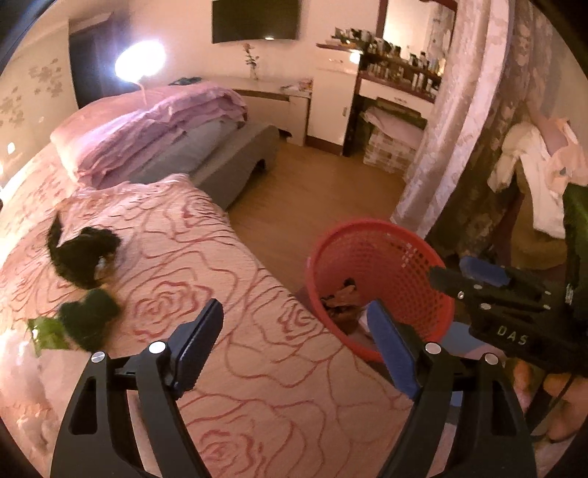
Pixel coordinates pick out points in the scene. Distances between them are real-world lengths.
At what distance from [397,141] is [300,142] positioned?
71.8 centimetres

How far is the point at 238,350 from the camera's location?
0.516 feet

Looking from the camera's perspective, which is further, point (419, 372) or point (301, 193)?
point (301, 193)

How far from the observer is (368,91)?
3.606 feet

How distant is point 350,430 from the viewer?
0.398ft

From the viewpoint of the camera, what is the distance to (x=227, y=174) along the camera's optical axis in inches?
38.48

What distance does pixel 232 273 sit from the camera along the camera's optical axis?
0.201 metres

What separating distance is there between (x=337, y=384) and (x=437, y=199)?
718 mm

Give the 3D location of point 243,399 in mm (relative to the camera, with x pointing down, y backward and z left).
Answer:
(112, -133, 36)

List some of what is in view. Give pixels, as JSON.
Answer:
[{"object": "rack", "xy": [540, 173]}, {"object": "green wrapper", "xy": [46, 329]}]

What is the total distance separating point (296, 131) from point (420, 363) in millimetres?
1713

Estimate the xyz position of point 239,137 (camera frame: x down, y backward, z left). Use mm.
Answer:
(-543, -1032, 273)

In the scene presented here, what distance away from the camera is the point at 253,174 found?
130.8cm

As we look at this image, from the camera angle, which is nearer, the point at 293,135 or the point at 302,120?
the point at 302,120

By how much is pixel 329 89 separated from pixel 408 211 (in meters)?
0.970

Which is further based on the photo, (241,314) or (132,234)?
(132,234)

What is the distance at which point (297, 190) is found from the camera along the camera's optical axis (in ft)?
4.104

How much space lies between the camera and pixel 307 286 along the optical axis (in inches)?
9.97
